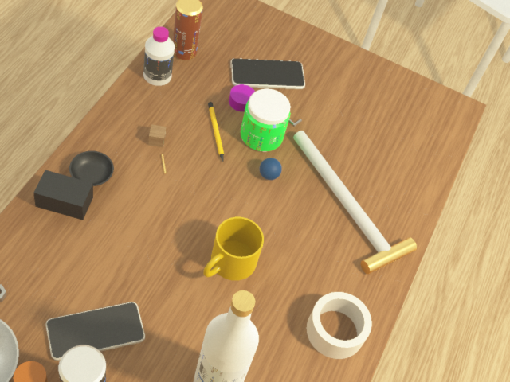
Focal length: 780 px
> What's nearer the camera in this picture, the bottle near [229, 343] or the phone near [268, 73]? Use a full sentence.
Looking at the bottle near [229, 343] and the phone near [268, 73], what sits nearer the lens is the bottle.
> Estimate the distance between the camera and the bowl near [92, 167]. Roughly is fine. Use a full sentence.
The depth of the bowl near [92, 167] is 144 cm.
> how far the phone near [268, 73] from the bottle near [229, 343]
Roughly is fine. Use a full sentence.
The estimated distance from the bottle near [229, 343] to the phone near [268, 73] is 74 cm.
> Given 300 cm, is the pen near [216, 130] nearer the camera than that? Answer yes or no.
yes
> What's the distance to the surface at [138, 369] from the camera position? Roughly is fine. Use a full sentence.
Seen from the camera, the surface at [138, 369] lies at a depth of 124 cm.
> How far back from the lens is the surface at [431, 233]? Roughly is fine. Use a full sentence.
From the viewpoint of this photo, the surface at [431, 233] is 148 cm away.
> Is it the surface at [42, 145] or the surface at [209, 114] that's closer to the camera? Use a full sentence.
The nearer to the camera, of the surface at [42, 145] and the surface at [209, 114], is the surface at [209, 114].
